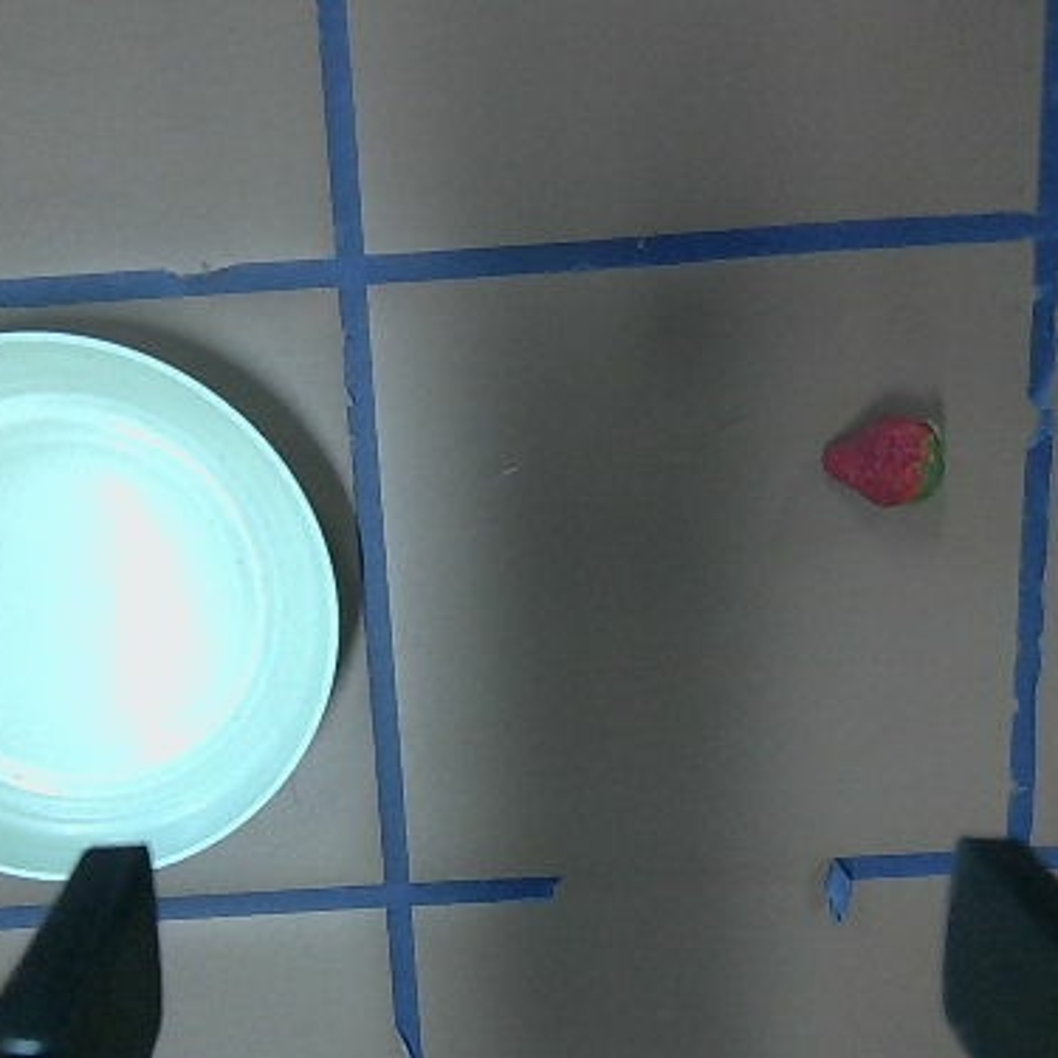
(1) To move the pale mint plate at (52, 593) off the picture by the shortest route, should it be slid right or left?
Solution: left
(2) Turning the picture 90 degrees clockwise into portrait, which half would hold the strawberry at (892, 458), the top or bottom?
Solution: bottom
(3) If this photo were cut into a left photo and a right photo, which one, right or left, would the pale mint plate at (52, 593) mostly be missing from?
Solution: right
